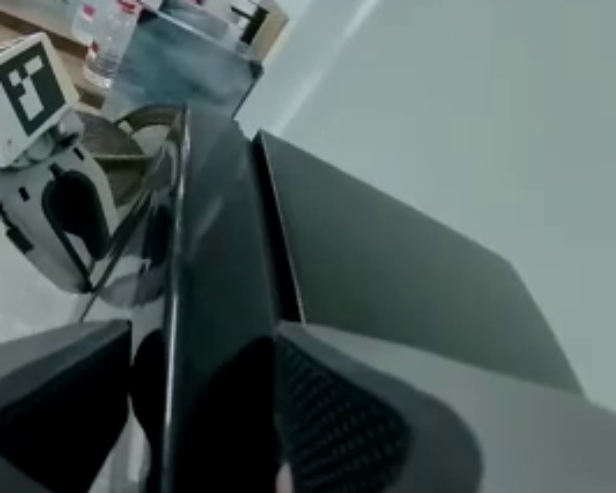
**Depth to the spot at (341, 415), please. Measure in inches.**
It's roughly 3.8 in from the lens.

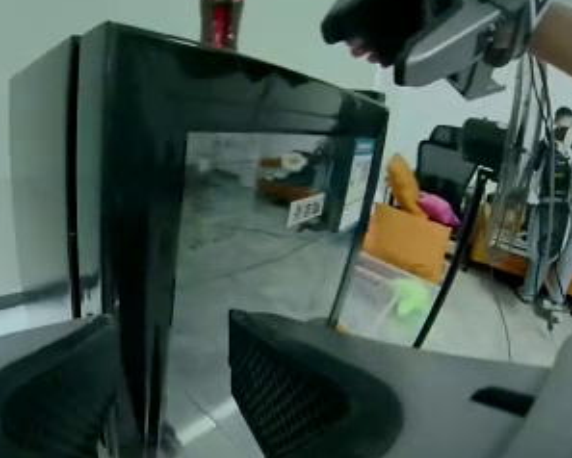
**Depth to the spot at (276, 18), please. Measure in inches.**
It's roughly 40.4 in from the lens.

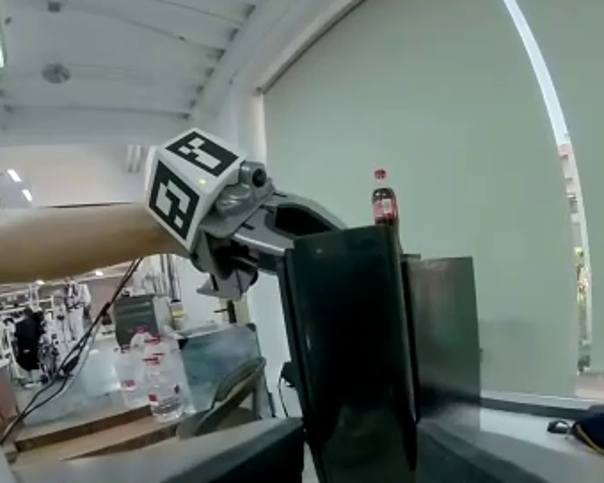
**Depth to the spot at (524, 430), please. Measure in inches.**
It's roughly 23.4 in from the lens.

